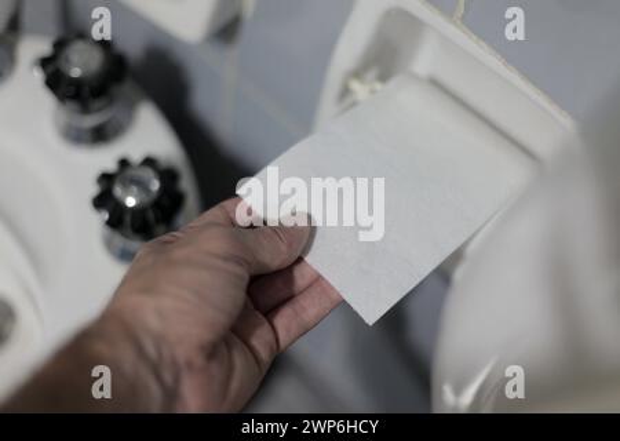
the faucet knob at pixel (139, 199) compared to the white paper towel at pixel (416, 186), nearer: the white paper towel
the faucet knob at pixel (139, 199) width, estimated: 5.7 cm
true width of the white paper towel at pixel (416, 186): 9.4 cm
